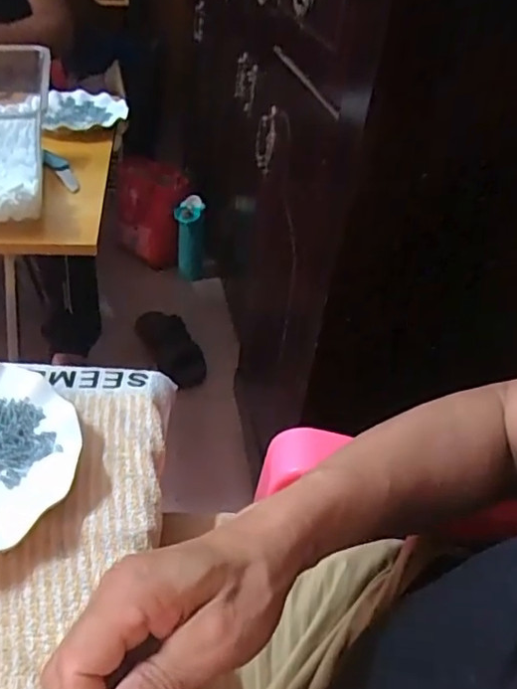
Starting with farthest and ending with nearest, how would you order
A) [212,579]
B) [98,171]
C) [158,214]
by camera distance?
[158,214]
[98,171]
[212,579]

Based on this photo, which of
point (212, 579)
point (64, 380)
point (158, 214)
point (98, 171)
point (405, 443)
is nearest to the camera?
point (212, 579)

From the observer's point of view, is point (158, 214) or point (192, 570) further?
point (158, 214)

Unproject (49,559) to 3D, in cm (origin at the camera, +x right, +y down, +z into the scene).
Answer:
(-13.4, 13.8, 35.5)

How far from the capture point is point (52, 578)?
0.345 metres

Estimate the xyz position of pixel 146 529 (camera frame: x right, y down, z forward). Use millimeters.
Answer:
(-76, 126, 384)

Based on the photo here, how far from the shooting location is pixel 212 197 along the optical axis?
1528 millimetres

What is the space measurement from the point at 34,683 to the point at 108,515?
4.41 inches

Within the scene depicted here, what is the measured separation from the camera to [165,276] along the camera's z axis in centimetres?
162.2

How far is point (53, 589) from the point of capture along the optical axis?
34.0cm

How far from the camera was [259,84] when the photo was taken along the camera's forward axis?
3.660 ft

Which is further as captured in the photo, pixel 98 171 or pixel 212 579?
pixel 98 171

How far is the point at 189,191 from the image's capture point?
5.075 feet

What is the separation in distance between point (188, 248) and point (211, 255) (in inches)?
2.48

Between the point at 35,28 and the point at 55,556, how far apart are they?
3.822 feet

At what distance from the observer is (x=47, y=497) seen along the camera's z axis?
371mm

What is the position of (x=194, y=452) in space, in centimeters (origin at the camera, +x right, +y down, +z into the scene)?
(-14.2, 23.7, 124.7)

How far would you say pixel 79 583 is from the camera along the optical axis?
0.347 metres

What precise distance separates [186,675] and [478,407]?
26.9 cm

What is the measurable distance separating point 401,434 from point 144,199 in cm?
128.7

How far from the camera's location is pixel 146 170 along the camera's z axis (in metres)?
1.517

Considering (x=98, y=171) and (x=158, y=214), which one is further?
(x=158, y=214)

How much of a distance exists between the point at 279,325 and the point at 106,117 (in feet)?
2.157
